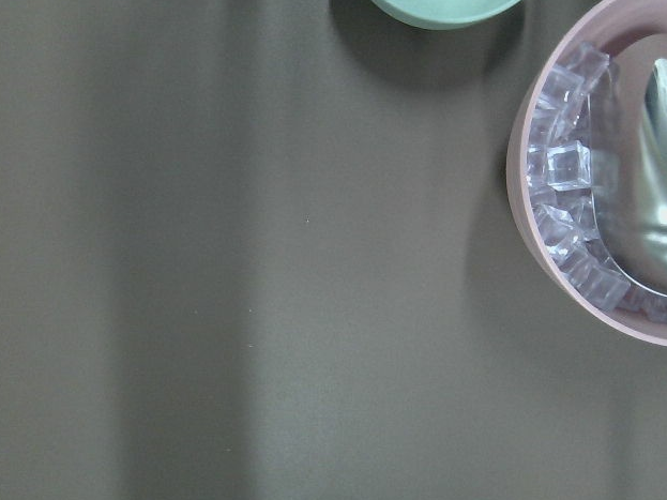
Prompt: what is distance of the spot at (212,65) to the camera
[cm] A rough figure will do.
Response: Roughly 33 cm.

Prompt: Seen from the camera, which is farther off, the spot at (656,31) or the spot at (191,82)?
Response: It would be the spot at (191,82).

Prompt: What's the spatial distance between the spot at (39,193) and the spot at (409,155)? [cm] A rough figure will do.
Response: roughly 25 cm

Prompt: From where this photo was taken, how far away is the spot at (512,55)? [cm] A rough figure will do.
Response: The depth is 34 cm.

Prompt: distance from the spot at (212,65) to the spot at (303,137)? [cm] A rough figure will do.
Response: My estimate is 8 cm.

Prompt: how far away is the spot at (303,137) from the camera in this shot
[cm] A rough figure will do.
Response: The depth is 34 cm.

